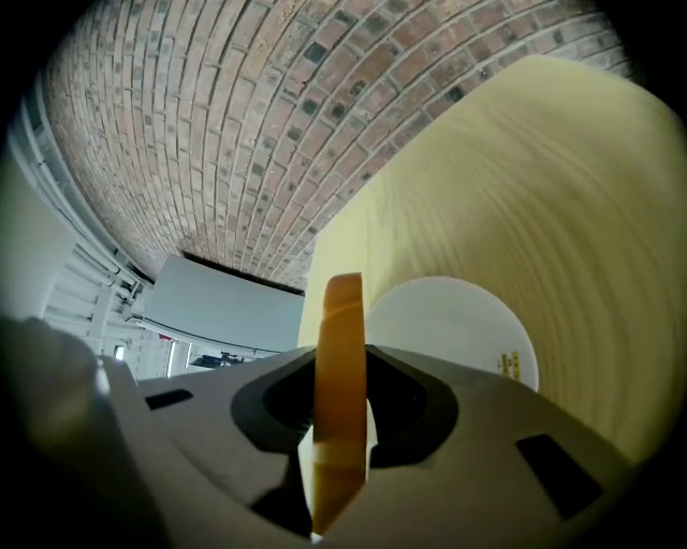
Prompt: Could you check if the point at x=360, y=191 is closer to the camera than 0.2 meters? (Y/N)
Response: N

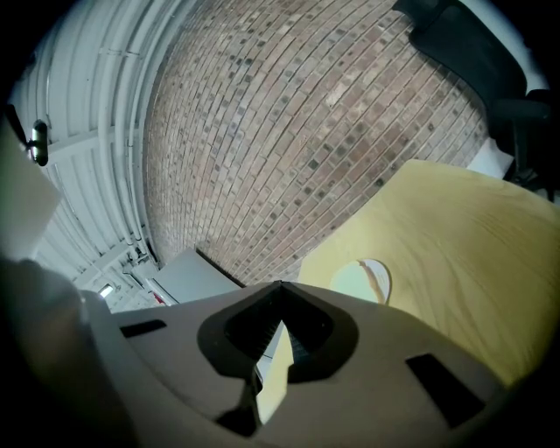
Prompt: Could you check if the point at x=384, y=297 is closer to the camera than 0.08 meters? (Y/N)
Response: N

